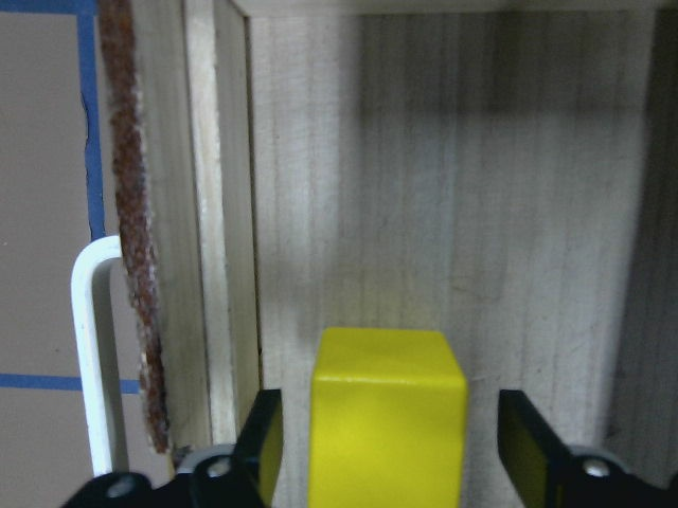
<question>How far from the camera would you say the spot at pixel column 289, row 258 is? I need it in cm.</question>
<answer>~19.2 centimeters</answer>
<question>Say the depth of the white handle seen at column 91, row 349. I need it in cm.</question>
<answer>~16.5 centimeters</answer>
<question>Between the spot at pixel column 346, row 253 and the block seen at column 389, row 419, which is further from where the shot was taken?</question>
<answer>the spot at pixel column 346, row 253</answer>
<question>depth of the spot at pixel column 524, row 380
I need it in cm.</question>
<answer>~19.9 centimeters</answer>
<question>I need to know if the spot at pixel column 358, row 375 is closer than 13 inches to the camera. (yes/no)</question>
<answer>yes</answer>
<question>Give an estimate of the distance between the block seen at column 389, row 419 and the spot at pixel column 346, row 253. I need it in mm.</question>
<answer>~66 millimeters</answer>
